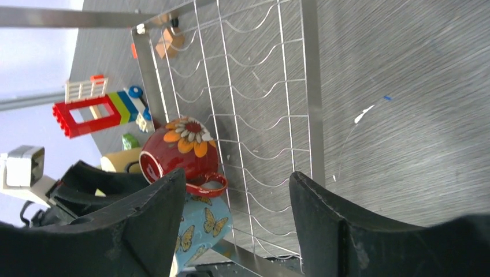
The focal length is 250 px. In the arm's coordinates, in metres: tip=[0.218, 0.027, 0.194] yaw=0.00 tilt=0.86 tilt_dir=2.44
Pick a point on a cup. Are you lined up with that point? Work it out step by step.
Cup: at (206, 221)
Going straight down, the gripper lands at: (347, 113)
Error right in the image ≈ -0.144 m
Error up in the image ≈ -0.168 m
Image right, in the arm's axes = (cos(yaw), sin(yaw)) = (cos(0.00), sin(0.00)) = (1.000, 0.000)
Image up, in the arm's axes = (-sin(yaw), cos(yaw)) = (0.000, 1.000)
Move = error right × image right + error up × image up = -0.144 × (1.000, 0.000) + (-0.168) × (0.000, 1.000) = (-0.144, -0.168) m
Target = tip + move = (0.218, 0.027) + (-0.144, -0.168) = (0.074, -0.141) m
Length of the move = √((-0.144)² + (-0.168)²) = 0.221 m
Lined up (within 0.02 m)? 0.221 ≥ 0.02, so no
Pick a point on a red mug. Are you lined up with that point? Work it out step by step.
Red mug: at (179, 147)
Going straight down, the gripper lands at: (347, 113)
Error right in the image ≈ -0.182 m
Error up in the image ≈ -0.059 m
Image right, in the arm's axes = (cos(yaw), sin(yaw)) = (cos(0.00), sin(0.00)) = (1.000, 0.000)
Image up, in the arm's axes = (-sin(yaw), cos(yaw)) = (0.000, 1.000)
Move = error right × image right + error up × image up = -0.182 × (1.000, 0.000) + (-0.059) × (0.000, 1.000) = (-0.182, -0.059) m
Target = tip + move = (0.218, 0.027) + (-0.182, -0.059) = (0.036, -0.032) m
Length of the move = √((-0.182)² + (-0.059)²) = 0.191 m
Lined up (within 0.02 m)? 0.191 ≥ 0.02, so no
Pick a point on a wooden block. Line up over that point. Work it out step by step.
Wooden block: at (174, 40)
Going straight down, the gripper lands at: (347, 113)
Error right in the image ≈ -0.278 m
Error up in the image ≈ 0.079 m
Image right, in the arm's axes = (cos(yaw), sin(yaw)) = (cos(0.00), sin(0.00)) = (1.000, 0.000)
Image up, in the arm's axes = (-sin(yaw), cos(yaw)) = (0.000, 1.000)
Move = error right × image right + error up × image up = -0.278 × (1.000, 0.000) + 0.079 × (0.000, 1.000) = (-0.278, 0.079) m
Target = tip + move = (0.218, 0.027) + (-0.278, 0.079) = (-0.060, 0.106) m
Length of the move = √((-0.278)² + 0.079²) = 0.289 m
Already lined up (within 0.02 m)? 0.289 ≥ 0.02, so no
